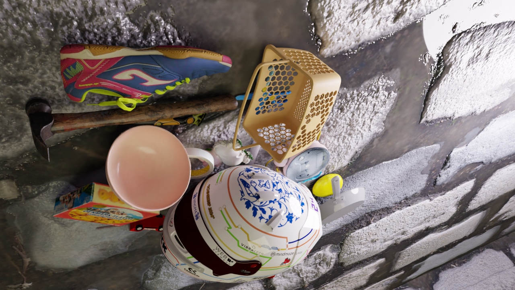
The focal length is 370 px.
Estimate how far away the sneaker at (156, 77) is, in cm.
55.0
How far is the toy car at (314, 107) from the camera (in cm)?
79.2
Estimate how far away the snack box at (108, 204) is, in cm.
71.4
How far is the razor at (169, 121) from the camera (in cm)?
65.3
